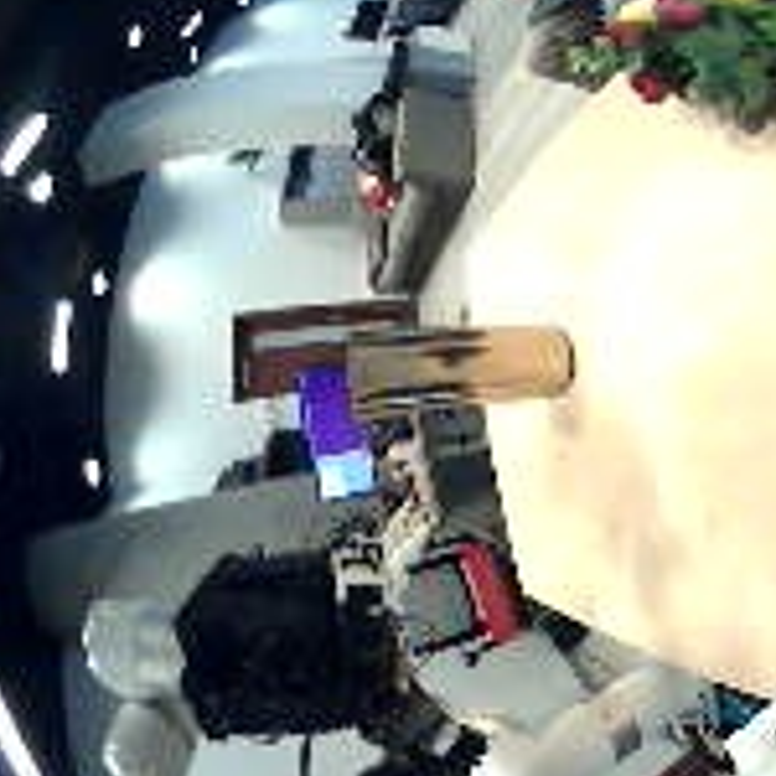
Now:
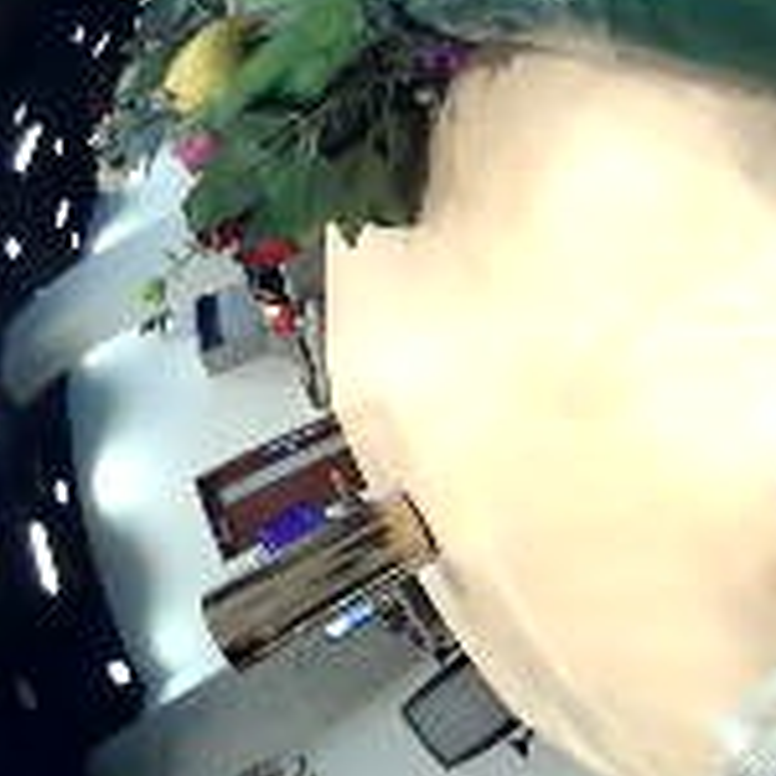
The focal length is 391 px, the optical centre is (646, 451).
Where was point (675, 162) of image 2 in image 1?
out of view
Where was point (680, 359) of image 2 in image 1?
out of view
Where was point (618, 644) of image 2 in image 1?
out of view
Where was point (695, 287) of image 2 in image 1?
out of view
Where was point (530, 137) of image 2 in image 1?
out of view
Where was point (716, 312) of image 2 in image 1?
out of view
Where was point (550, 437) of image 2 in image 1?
out of view
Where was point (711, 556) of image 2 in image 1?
out of view
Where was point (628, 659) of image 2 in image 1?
out of view
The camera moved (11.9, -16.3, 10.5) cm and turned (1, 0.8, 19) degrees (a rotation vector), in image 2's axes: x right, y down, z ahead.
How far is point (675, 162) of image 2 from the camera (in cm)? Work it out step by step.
Same point in image 1: out of view, so can't triangulate
Depth by eye ≈ 8.7 cm
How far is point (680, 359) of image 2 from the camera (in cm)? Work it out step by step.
Same point in image 1: out of view, so can't triangulate
Depth by eye ≈ 11.2 cm
